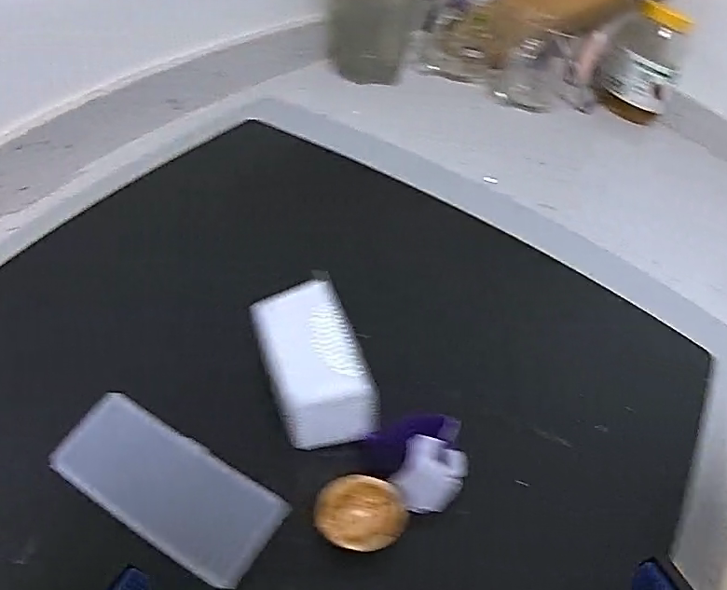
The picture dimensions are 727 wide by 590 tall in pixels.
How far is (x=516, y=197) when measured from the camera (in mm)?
482

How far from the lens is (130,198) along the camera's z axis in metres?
0.402

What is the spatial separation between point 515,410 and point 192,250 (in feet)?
0.746

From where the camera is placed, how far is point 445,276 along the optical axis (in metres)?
0.384

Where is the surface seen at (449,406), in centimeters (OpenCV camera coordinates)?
(4.7, 6.0, 30.3)

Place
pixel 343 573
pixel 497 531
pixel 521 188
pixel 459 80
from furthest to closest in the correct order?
1. pixel 459 80
2. pixel 521 188
3. pixel 497 531
4. pixel 343 573

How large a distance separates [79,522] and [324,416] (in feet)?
0.410

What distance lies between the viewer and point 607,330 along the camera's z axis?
0.373 meters

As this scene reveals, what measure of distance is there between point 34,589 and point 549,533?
0.246m

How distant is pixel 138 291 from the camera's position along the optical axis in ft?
1.093

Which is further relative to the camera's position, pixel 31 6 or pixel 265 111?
pixel 265 111

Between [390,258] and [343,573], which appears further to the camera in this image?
[390,258]

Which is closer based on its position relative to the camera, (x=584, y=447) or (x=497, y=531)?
(x=497, y=531)

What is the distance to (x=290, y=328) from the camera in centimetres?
27.0

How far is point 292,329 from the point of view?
10.59 inches

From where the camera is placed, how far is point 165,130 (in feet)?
1.586

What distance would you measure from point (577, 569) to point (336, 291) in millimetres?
214

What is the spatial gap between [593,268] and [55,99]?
437mm

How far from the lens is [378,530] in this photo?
229 mm

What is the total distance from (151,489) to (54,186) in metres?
0.287

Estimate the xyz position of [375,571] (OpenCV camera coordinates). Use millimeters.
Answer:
(5, 120, 228)

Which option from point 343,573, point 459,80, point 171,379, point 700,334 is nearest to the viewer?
point 343,573

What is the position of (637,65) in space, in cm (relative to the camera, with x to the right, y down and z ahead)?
(35.0, -31.8, 65.2)
